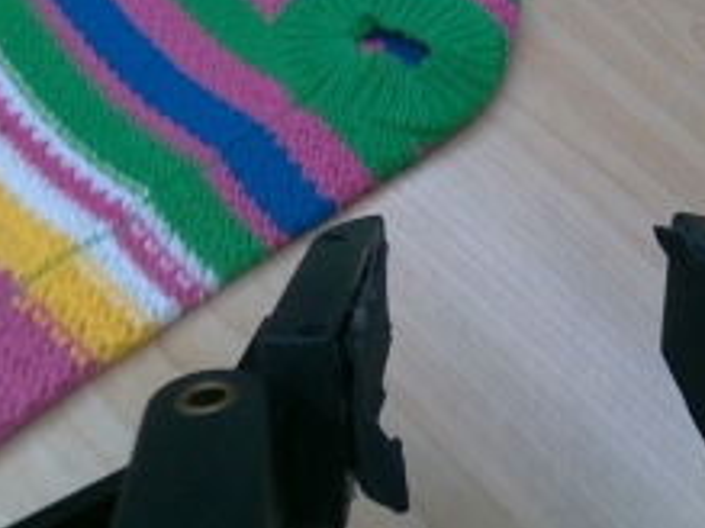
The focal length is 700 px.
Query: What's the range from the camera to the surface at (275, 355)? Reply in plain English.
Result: The range from the camera to the surface at (275, 355) is 2.9 in.
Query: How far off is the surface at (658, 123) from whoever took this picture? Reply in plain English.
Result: The surface at (658, 123) has a depth from the camera of 7.7 in.
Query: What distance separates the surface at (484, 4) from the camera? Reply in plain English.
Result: The distance between the camera and the surface at (484, 4) comes out to 8.2 in.
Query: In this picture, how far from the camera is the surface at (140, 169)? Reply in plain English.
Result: Relative to the camera, the surface at (140, 169) sits at a depth of 7.6 in.
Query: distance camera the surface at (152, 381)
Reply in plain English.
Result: The camera sees the surface at (152, 381) at a depth of 6.8 in.
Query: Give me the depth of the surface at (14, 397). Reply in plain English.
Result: The camera depth at the surface at (14, 397) is 6.6 in.
